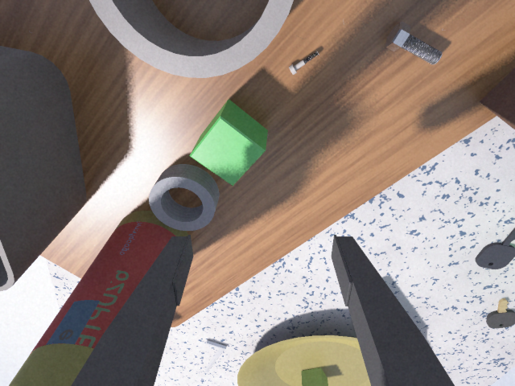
Q1. Can you confirm the jaws are lined up with the cube at (230, 143) to within 2 centimetres? Answer yes or no.
A1. no

Q2. Can you confirm the jaws are lined up with the roll of tape at (178, 211) to within 4.7 centimetres? Answer yes or no.
A2. no

Q3. From the jaws, how far left or right is the bolt at (411, 43)? [centimeters] Don't use digits.
A3. eight centimetres right

Q4. How far should the hand move laterally to line up with the point at (326, 57)? [centimeters] Don't use digits.
A4. four centimetres right

